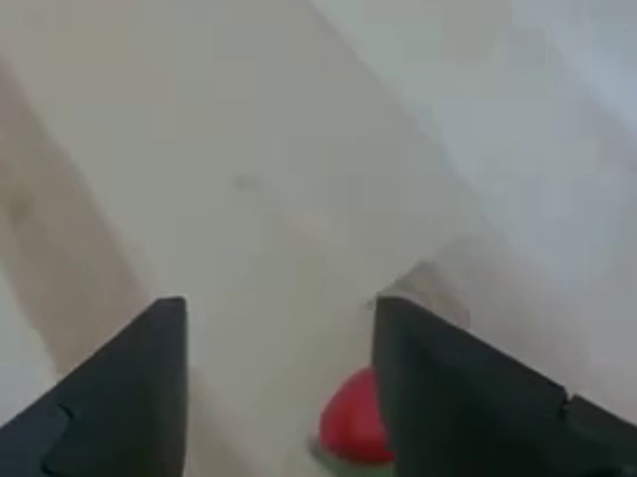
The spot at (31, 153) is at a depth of 10.0 in.
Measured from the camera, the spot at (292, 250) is 9.0 in away.
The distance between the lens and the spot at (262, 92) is 9.5 in.
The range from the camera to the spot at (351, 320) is 8.8 in.
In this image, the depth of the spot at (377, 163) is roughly 9.0 in.
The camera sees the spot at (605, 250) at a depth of 8.4 in.
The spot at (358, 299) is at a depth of 8.8 in.
